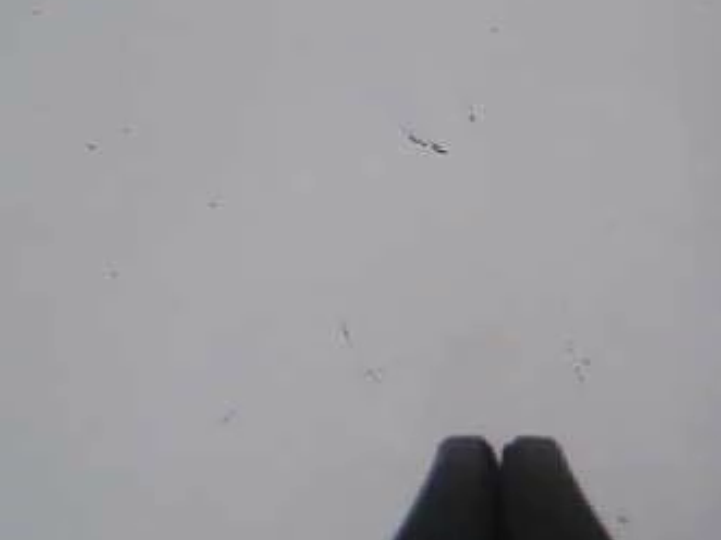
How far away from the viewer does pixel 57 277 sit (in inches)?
11.95

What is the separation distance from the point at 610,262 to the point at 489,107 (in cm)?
7.1

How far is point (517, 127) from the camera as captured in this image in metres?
0.31

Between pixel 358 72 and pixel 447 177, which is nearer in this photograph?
pixel 447 177

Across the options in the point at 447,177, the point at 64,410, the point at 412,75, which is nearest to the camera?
the point at 64,410

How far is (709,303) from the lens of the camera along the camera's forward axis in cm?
26.0

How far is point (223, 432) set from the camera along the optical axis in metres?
0.26

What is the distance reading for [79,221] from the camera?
0.32m

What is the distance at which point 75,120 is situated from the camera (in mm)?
347

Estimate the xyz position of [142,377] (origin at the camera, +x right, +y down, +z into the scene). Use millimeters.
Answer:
(-53, 27, 276)

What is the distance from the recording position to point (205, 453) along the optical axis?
0.26 metres

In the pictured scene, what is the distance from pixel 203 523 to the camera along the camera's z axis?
9.72 inches

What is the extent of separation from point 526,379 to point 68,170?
15.8cm

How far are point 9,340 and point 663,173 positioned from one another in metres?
0.18

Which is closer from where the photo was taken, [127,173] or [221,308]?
[221,308]

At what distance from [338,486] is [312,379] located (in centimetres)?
3.1

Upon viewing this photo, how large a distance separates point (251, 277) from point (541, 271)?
3.04 inches

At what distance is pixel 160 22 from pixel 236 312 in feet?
0.45

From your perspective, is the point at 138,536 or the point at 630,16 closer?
the point at 138,536

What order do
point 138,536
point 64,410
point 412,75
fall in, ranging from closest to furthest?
point 138,536, point 64,410, point 412,75

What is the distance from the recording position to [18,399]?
0.28 metres

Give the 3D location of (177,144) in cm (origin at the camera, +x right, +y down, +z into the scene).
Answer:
(-5.5, -3.8, 33.2)

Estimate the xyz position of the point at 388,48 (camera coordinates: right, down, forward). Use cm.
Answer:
(0.9, -7.2, 34.5)
